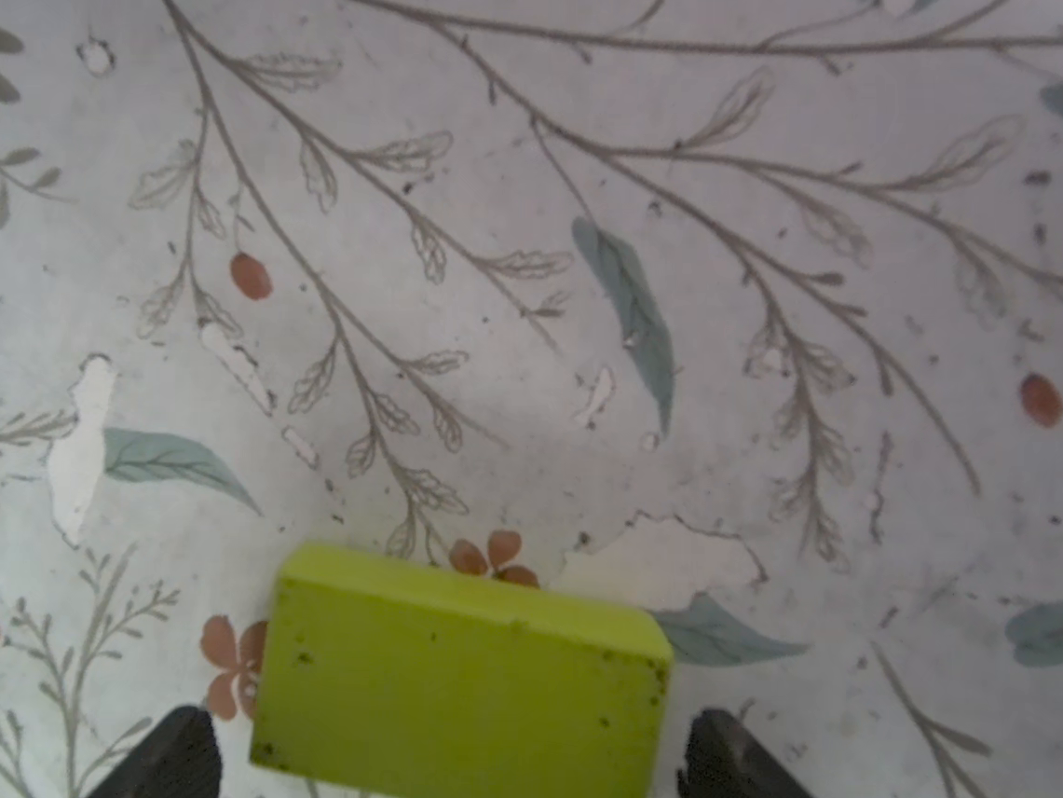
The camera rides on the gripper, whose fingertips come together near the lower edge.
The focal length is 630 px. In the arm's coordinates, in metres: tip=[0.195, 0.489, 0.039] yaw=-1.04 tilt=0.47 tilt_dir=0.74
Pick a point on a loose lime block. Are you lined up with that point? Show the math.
Loose lime block: pixel (465, 696)
Spot straight below the gripper: (454, 751)
Error right in the picture ≈ 0.001 m
Error up in the picture ≈ 0.008 m
Picture right, in the arm's axes = (cos(yaw), sin(yaw)) = (cos(-1.04), sin(-1.04)) = (0.506, -0.862)
Picture up, in the arm's axes = (-sin(yaw), cos(yaw)) = (0.862, 0.506)
Move = error right * picture right + error up * picture up = 0.001 * (0.506, -0.862) + 0.008 * (0.862, 0.506) = (0.007, 0.003) m
New position = tip + move = (0.195, 0.489) + (0.007, 0.003) = (0.202, 0.492) m
Distance to move = sqrt(0.007^2 + 0.003^2) = 0.008 m
Lined up (within 0.02 m)? 0.008 < 0.02, so yes
